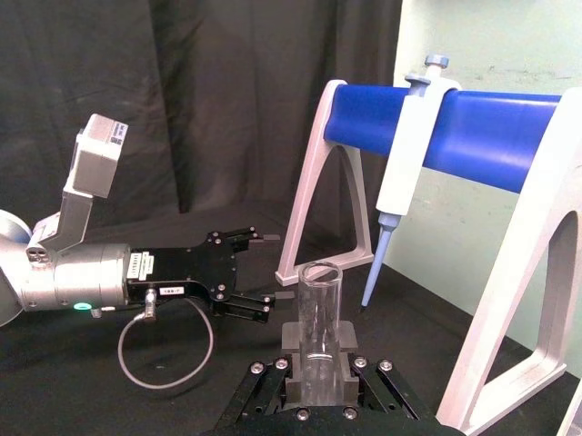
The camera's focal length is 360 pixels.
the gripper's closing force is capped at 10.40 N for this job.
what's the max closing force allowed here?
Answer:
the closing force is capped at 10.40 N.
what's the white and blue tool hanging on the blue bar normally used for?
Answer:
measuring and transferring small amounts of liquid
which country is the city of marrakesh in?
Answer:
marrakesh is in morocco.
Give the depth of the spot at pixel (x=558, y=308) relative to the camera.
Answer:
31.6 centimetres
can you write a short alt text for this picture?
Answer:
a gripper holds a clear tube near another robot arm and a pipette hanging on a blue bar.
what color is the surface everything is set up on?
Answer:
black
